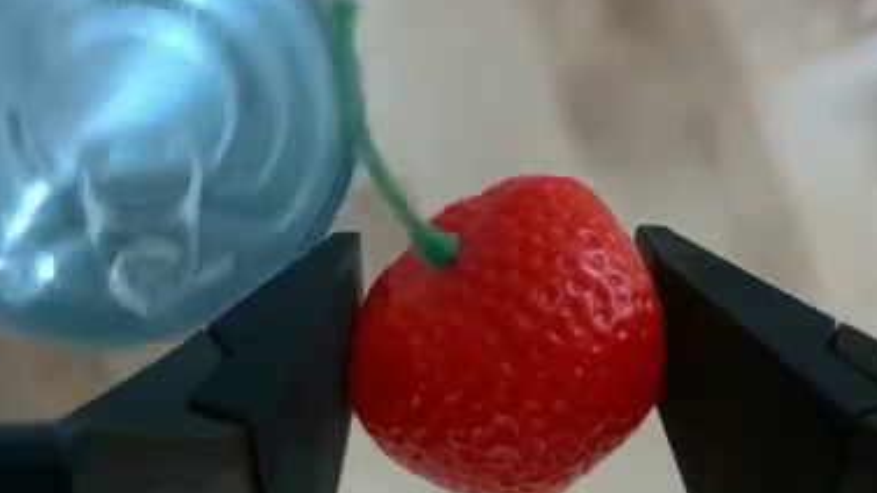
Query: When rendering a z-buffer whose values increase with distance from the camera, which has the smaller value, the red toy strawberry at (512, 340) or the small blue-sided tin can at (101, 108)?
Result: the red toy strawberry
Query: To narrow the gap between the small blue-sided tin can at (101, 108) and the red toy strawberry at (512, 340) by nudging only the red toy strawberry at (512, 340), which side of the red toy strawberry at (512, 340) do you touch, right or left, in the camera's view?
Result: right
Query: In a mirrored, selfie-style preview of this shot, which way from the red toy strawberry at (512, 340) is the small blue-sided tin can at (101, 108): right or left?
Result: right
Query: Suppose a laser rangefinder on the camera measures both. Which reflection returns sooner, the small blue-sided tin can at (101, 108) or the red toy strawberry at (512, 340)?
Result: the red toy strawberry
